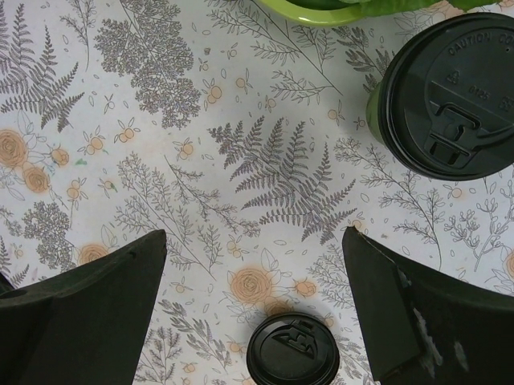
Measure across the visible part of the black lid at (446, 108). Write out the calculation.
True span: about 8.5 cm
Endpoints: (446, 21), (446, 179)
Apparent span = 179 - 21 = 158 px
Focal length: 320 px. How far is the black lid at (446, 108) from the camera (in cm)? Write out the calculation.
Depth = focal length * true span / apparent span = 320 * 8.5 / 158 = 17.2 cm
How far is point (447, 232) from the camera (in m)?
0.296
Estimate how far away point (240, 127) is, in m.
0.297
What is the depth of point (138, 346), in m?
0.115
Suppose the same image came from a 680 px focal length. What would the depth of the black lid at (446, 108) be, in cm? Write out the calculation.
Depth = focal length * true span / apparent span = 680 * 8.5 / 158 = 36.6 cm
